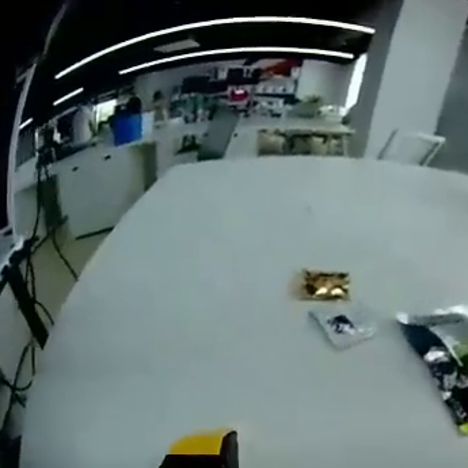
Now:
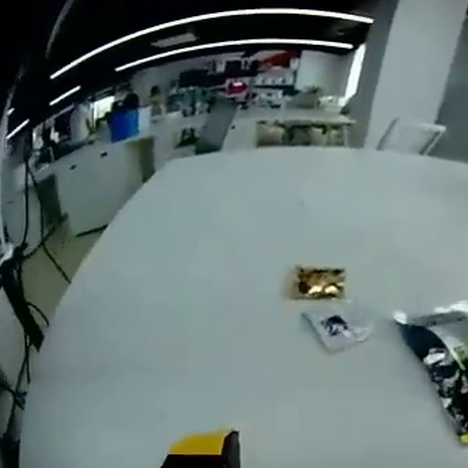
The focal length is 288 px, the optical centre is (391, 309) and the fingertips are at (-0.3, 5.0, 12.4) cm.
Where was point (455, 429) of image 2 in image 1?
[453, 419]
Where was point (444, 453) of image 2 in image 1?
[442, 445]
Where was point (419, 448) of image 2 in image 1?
[418, 442]
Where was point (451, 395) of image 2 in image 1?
[450, 389]
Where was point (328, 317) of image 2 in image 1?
[334, 316]
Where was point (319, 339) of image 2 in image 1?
[326, 337]
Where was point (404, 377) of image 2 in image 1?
[406, 374]
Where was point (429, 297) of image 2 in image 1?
[428, 300]
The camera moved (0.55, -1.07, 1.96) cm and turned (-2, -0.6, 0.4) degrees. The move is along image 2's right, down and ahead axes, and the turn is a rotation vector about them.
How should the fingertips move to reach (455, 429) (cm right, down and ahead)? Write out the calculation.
Same point in image 1: (453, 419)
Lens distortion: large, but it mostly cancels out here
Without the rotation = (453, 419) rotated by (2, 0.6, -0.4) degrees = (456, 407)
Disparity in y = 407 − 429 = -22 px
Pixels from centre = 407 − 309 = 98 px
Depth = (focal length × move down − pixels from centre × move ahead) ÷ disparity = (288 × (-1.07) − 98 × 1.96) ÷ (-22) = (-308.16 − 192.08) ÷ (-22) = -500.24 ÷ (-22) = 22.7 cm
Right of the camera ≈ 5.4 cm
Down from the camera ≈ 10.2 cm
From the fingertips = (right, down, depth) − fingertips = (5.4, 10.2, 22.7) − (-0.3, 5.0, 12.4) = (5.7, 5.2, 10.3) cm
Between the fingers? no
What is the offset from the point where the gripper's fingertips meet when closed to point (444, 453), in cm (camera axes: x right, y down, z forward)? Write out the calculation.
Same point in image 1: (442, 445)
Lens distortion: too large to triangulate
Depth ≈ 21.0 cm
Right of the camera ≈ 4.3 cm
Down from the camera ≈ 11.7 cm
From the fingertips = (right, down, depth) − fingertips = (4.3, 11.7, 21.0) − (-0.3, 5.0, 12.4) = (4.6, 6.7, 8.6) cm
Between the fingers? no
